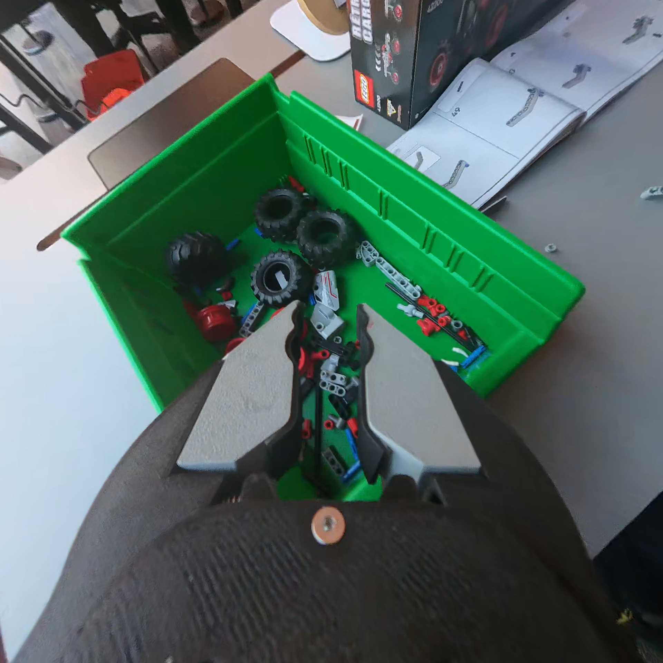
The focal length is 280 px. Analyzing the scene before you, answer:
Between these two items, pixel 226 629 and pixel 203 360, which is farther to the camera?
pixel 203 360

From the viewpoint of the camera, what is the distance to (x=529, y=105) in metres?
0.268

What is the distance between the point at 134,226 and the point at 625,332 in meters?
0.415

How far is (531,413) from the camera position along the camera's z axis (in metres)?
0.215

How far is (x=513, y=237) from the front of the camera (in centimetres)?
15.2

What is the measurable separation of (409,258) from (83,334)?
0.360 metres

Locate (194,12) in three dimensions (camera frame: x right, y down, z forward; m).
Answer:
(-0.915, -2.138, 1.863)

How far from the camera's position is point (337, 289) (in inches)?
10.70

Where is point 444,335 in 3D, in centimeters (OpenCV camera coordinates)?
(9.8, 0.4, 24.1)

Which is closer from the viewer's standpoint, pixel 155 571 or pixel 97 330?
pixel 155 571

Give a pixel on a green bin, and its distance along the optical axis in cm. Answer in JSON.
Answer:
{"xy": [412, 215], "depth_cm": 19.8}

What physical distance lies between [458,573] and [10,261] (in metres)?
0.569

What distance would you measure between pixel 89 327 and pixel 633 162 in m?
0.580

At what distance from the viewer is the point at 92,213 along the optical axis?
0.219m

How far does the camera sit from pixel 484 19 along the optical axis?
27.3 centimetres

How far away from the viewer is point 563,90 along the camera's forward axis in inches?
11.27

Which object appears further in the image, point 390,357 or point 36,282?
point 36,282

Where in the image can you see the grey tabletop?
[592,287]

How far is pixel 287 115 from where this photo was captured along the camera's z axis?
0.243m
